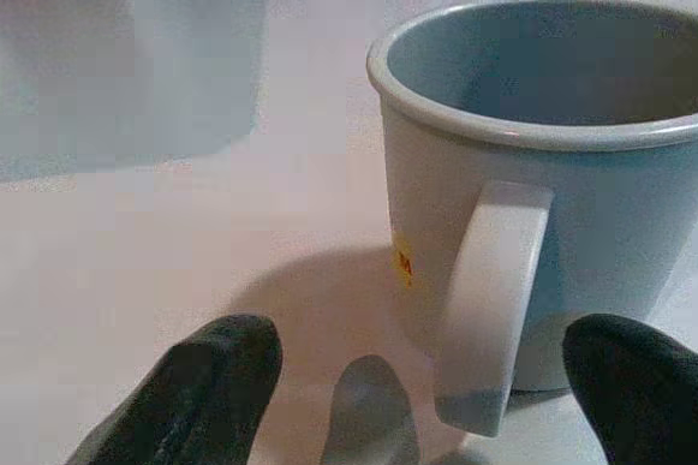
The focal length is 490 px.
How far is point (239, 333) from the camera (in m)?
0.087
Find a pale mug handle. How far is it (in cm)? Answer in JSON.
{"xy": [495, 267], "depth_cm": 8.4}
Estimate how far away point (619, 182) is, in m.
0.091
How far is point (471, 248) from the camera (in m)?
0.087
